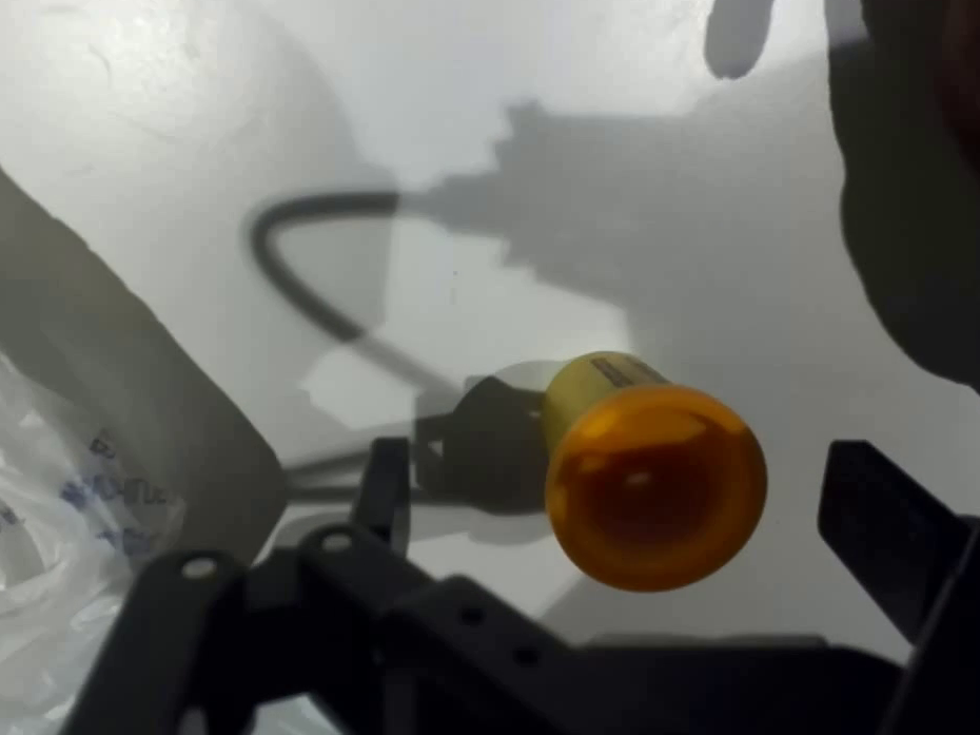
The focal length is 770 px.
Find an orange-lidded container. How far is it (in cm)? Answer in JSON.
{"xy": [654, 478], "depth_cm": 17.5}
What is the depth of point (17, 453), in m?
0.161
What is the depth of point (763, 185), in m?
0.212
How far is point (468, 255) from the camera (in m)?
0.212
